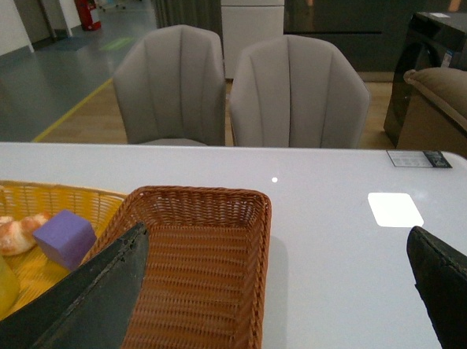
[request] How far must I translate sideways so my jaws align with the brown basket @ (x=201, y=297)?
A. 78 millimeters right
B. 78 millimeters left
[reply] B. 78 millimeters left
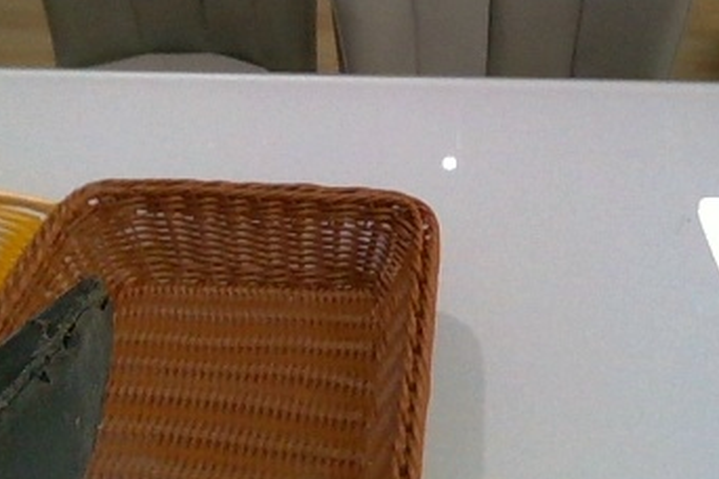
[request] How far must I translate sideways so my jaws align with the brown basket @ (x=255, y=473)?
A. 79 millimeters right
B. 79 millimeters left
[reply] B. 79 millimeters left
